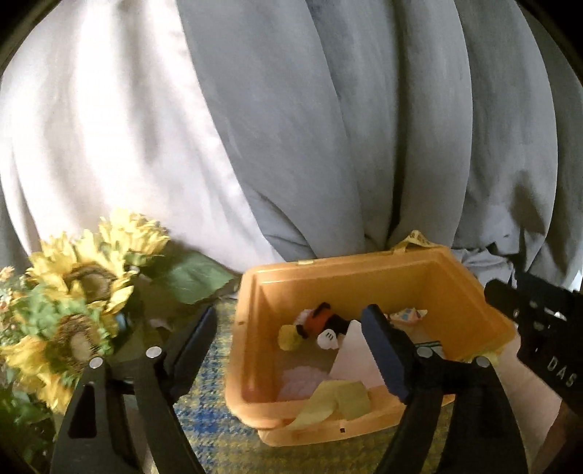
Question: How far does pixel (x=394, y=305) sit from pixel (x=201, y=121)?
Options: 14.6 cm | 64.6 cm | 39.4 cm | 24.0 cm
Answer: 39.4 cm

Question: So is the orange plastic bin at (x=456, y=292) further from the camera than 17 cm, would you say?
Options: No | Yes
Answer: Yes

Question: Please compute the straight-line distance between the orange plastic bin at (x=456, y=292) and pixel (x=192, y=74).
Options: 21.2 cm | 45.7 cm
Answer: 45.7 cm

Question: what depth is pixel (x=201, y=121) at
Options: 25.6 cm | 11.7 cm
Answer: 25.6 cm

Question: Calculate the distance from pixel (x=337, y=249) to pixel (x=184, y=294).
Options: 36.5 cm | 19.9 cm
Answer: 19.9 cm

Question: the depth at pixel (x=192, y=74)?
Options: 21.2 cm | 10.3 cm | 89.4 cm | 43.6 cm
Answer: 21.2 cm

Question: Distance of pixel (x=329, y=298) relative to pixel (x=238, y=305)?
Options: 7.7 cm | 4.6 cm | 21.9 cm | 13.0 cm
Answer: 13.0 cm

